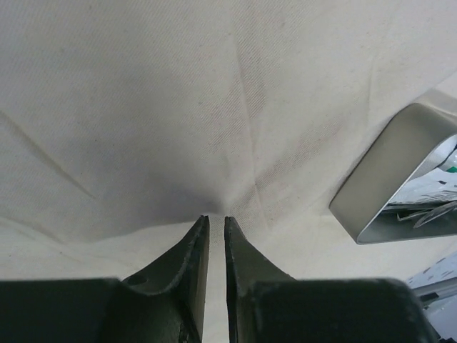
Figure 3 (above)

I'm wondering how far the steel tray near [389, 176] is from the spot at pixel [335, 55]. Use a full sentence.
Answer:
The 3D distance between the spot at pixel [335, 55] and the steel tray near [389, 176] comes to 8 centimetres.
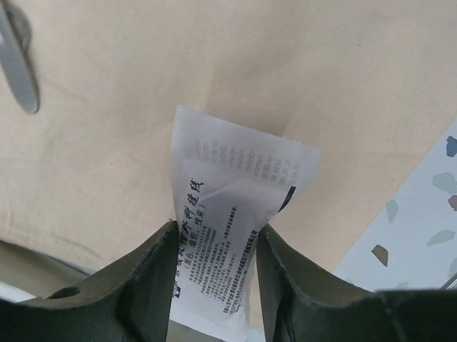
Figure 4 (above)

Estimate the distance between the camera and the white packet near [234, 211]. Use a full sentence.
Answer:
The range from the camera to the white packet near [234, 211] is 13 centimetres.
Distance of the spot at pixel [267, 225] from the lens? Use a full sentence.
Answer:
Seen from the camera, the spot at pixel [267, 225] lies at a depth of 13 centimetres.
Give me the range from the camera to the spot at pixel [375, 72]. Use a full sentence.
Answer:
In this image, the depth of the spot at pixel [375, 72] is roughly 14 centimetres.
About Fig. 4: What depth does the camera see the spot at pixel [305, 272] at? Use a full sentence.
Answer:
From where the picture was taken, the spot at pixel [305, 272] is about 8 centimetres away.
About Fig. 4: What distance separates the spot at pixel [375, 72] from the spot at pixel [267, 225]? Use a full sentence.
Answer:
The real-world distance between the spot at pixel [375, 72] and the spot at pixel [267, 225] is approximately 9 centimetres.
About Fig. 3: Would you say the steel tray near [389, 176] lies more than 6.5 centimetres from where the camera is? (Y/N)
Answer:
Y.
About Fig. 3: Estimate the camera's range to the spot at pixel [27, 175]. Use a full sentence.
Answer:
The depth of the spot at pixel [27, 175] is 10 centimetres.
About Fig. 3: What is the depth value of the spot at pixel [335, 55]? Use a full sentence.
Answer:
The spot at pixel [335, 55] appears at a camera distance of 11 centimetres.
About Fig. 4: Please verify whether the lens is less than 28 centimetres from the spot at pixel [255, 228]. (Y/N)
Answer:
Y.
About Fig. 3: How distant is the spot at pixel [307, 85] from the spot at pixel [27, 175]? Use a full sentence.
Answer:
The real-world distance between the spot at pixel [27, 175] and the spot at pixel [307, 85] is approximately 12 centimetres.
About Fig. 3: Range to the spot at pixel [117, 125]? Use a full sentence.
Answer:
The distance from the camera to the spot at pixel [117, 125] is 10 centimetres.
